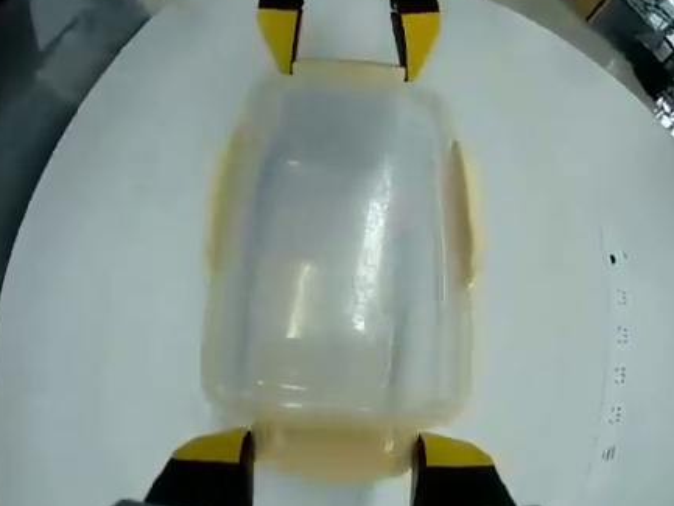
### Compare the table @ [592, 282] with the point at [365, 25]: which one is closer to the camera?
The table @ [592, 282], by the look of it.

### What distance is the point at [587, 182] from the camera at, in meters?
Its depth is about 0.299 m.

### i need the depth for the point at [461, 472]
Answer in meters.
0.073 m from the camera.

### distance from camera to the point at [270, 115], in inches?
Estimated at 9.9 in.

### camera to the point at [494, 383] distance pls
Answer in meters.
Around 0.210 m.

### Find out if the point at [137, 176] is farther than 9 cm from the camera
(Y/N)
Y

